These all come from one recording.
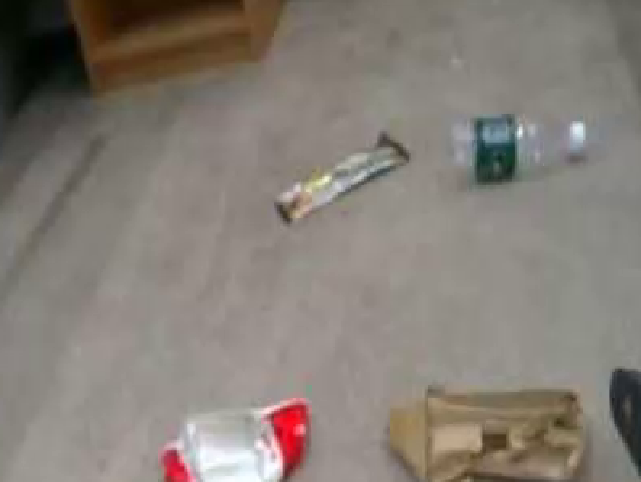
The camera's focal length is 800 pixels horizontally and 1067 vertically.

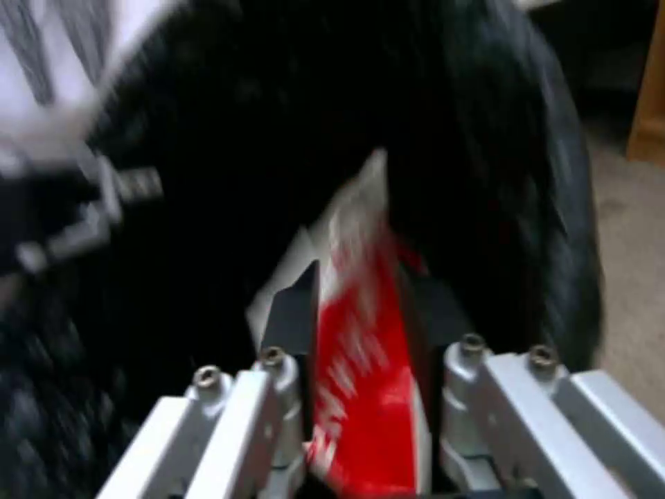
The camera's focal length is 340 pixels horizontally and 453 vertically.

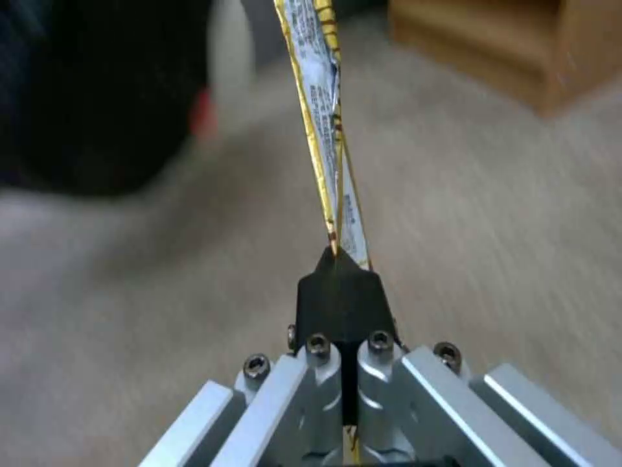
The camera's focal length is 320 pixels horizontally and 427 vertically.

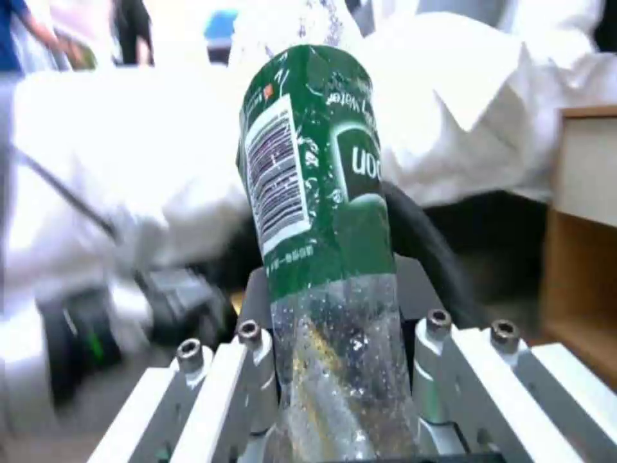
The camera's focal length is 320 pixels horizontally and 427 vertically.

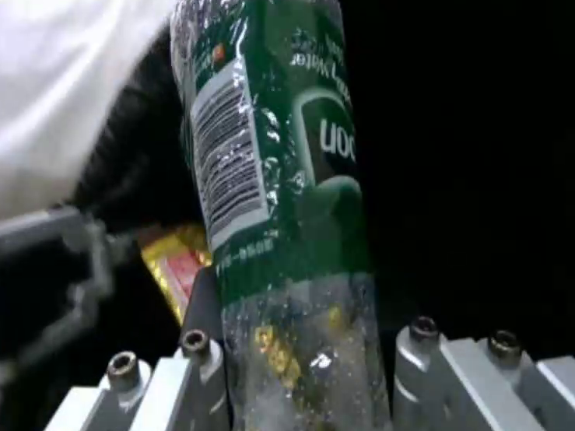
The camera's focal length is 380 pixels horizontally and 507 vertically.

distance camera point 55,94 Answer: 406 mm
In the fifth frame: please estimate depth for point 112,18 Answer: 429 mm
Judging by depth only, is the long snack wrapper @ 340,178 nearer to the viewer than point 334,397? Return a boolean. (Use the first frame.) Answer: false
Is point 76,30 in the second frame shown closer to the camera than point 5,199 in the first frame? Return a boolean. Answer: true
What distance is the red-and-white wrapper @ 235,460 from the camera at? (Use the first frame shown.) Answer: 787 mm
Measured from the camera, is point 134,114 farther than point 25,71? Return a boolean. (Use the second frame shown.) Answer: false
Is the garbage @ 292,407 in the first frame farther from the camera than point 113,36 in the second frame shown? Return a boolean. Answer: true
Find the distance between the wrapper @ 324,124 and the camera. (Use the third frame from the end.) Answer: 141 mm
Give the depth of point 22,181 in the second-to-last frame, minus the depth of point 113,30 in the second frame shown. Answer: 146 mm
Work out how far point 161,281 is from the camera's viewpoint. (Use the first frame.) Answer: 1122 mm
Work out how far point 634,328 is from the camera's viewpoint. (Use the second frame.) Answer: 479 mm
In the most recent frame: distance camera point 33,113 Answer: 400 mm
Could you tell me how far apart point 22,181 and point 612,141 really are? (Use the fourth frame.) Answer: 986 mm
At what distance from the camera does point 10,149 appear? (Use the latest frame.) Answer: 397 mm
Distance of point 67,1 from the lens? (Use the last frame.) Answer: 416 mm
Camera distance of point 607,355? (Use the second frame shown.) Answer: 455 mm
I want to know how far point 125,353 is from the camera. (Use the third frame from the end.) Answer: 365 mm
